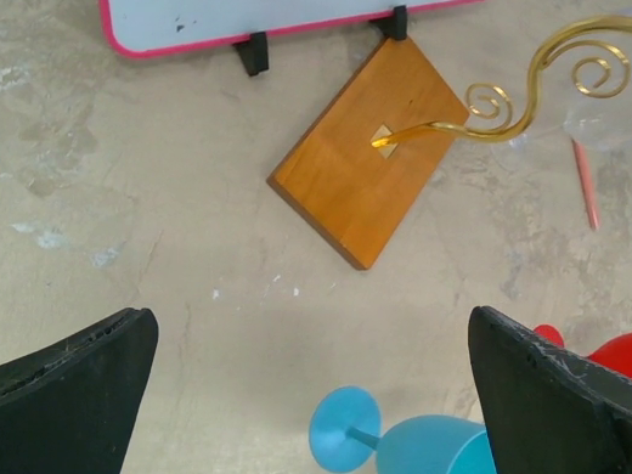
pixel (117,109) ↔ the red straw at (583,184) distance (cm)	56.6
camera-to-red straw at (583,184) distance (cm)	66.2
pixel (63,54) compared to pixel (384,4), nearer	pixel (63,54)
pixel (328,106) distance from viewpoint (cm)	46.9
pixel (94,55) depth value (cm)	38.5
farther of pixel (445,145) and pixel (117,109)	pixel (445,145)
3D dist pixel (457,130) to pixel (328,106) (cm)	12.0
